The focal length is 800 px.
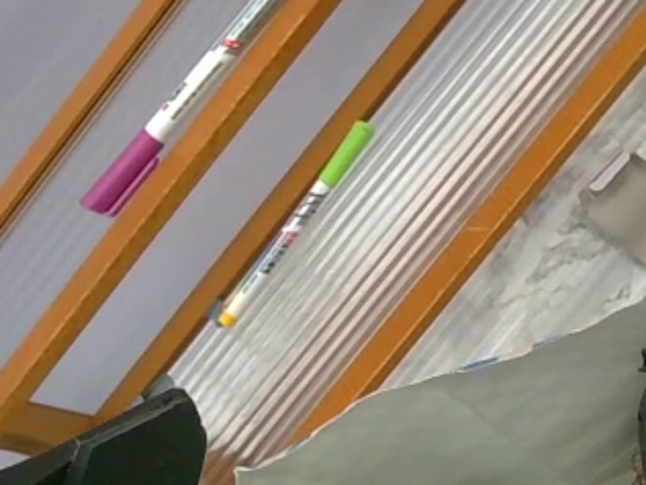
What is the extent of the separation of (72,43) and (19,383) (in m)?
0.264

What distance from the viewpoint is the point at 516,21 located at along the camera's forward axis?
1.458 feet

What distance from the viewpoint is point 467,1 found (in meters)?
0.468

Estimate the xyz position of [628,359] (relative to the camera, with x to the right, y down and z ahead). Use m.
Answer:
(0.112, 0.043, 0.281)

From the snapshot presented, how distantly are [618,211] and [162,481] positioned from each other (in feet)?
1.468

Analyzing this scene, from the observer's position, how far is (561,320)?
523 millimetres

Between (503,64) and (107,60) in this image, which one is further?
(503,64)

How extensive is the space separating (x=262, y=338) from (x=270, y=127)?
0.400ft

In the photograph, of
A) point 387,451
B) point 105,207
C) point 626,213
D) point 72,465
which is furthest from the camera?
point 626,213

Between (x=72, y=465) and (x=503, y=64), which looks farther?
(x=503, y=64)

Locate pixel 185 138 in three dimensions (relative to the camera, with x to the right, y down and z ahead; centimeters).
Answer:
(-5.4, -4.1, 34.1)

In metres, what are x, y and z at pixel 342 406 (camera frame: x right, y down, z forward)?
(0.010, 0.084, 0.411)

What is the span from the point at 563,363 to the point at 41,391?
334 millimetres

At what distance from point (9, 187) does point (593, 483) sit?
34.6 cm

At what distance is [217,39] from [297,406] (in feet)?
0.658

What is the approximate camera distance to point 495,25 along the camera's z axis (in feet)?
1.483

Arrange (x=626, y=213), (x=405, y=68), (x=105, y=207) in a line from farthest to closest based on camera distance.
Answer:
1. (x=626, y=213)
2. (x=405, y=68)
3. (x=105, y=207)

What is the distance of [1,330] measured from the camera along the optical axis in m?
0.400

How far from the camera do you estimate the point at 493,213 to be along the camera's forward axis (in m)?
0.397

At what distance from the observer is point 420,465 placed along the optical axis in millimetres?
331

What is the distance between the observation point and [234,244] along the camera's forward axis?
495mm

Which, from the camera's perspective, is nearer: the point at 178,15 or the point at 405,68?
the point at 178,15

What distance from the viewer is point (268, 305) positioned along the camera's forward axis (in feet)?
1.539
